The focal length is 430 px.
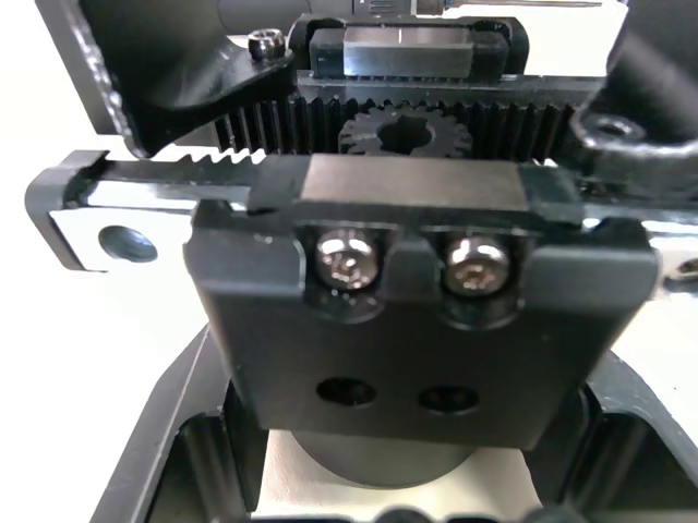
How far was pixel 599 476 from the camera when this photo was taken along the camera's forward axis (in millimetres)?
66

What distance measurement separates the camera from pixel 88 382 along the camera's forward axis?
102mm

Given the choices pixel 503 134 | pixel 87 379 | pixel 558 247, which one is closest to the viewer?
pixel 558 247

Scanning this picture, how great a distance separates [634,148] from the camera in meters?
0.06

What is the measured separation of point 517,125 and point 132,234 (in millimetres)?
62

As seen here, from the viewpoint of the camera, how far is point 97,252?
6.2 cm

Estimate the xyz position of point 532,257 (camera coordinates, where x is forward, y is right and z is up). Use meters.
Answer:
(0.050, 0.022, 0.000)

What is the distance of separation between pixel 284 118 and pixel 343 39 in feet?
0.06

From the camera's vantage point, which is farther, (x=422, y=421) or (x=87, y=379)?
(x=87, y=379)

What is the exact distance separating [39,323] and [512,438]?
117 millimetres

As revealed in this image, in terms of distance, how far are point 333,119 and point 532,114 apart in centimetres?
3.2

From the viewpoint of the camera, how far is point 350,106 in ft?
0.23

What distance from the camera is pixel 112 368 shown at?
10.5cm

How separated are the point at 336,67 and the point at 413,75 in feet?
0.04

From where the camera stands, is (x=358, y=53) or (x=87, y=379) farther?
(x=87, y=379)

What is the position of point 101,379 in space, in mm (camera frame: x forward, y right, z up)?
(103, -59, -29)

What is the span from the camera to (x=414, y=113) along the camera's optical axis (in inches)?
2.50

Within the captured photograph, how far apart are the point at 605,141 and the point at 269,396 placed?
0.203ft

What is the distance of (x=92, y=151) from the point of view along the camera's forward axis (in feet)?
0.21

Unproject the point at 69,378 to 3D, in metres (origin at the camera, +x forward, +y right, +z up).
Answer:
(0.102, -0.067, -0.029)

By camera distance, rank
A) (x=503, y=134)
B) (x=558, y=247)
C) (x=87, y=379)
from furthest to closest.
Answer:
1. (x=87, y=379)
2. (x=503, y=134)
3. (x=558, y=247)

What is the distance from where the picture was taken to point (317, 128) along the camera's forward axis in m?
0.07
